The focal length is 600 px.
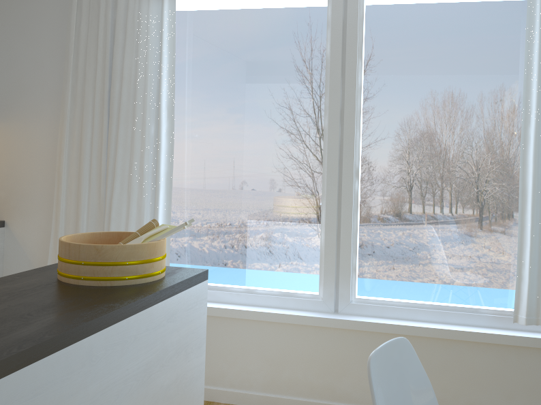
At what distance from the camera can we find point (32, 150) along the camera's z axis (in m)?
3.84

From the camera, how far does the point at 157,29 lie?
3510mm

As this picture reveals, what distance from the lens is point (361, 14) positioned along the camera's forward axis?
10.7 feet

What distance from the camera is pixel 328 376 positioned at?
3378mm

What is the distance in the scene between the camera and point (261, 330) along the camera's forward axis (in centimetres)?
347

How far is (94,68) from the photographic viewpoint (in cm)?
361

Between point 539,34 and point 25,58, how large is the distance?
304cm

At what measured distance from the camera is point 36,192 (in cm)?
384

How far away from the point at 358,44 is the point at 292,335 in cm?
166

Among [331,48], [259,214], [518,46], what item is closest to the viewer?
[518,46]

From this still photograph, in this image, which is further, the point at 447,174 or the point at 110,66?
the point at 110,66

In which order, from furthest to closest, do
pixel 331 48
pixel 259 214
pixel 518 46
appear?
pixel 259 214 > pixel 331 48 > pixel 518 46

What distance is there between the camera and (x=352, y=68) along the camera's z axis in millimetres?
3290

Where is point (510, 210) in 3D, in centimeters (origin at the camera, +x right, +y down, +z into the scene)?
(126, 4, 313)

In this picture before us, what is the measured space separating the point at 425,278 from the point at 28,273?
2.00 metres

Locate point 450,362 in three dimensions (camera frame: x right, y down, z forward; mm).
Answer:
(939, 830, 3184)

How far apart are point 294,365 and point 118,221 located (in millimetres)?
1294

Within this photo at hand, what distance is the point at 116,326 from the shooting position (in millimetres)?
1789

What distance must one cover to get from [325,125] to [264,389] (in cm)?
152

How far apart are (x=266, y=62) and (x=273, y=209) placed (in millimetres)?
854

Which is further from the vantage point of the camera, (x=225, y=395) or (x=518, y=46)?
(x=225, y=395)

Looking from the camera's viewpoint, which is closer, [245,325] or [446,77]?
[446,77]

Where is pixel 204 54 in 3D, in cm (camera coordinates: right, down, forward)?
(-39, -89, 357)
